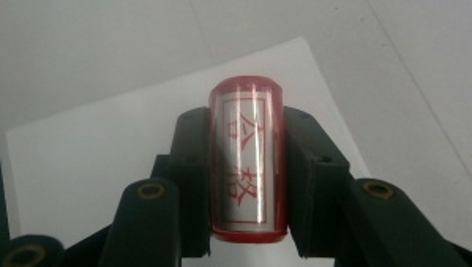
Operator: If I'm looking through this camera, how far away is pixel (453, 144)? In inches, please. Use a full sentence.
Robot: From the viewpoint of this photo, pixel (453, 144) is 6.5 inches away.
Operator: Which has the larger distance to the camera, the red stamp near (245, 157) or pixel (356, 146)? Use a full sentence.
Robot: When the red stamp near (245, 157) and pixel (356, 146) are compared by camera distance, the farther is pixel (356, 146).
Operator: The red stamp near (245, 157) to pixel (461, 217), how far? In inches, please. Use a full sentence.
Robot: Measured point to point, the red stamp near (245, 157) and pixel (461, 217) are 4.7 inches apart.
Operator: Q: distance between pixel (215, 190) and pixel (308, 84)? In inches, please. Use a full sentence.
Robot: The straight-line distance between pixel (215, 190) and pixel (308, 84) is 3.8 inches.
